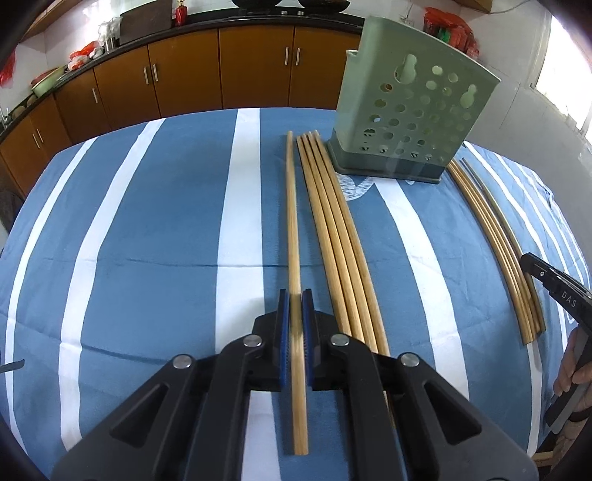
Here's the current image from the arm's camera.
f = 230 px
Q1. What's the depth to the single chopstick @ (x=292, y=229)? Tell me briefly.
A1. Roughly 14.9 centimeters from the viewpoint.

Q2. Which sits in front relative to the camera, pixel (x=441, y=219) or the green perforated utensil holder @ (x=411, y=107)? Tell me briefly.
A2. The green perforated utensil holder @ (x=411, y=107) is nearer.

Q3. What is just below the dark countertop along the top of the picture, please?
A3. It is a row of brown cabinets.

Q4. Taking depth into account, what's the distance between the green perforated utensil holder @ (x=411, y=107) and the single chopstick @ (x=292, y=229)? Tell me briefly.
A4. Straight line: 13.3 centimeters.

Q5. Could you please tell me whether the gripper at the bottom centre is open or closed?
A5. The gripper is closed around a thin wooden stick.

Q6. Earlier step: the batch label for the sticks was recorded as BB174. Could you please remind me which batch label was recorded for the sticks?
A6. Batch label BB174

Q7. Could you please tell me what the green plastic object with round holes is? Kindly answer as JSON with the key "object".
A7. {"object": "basket"}

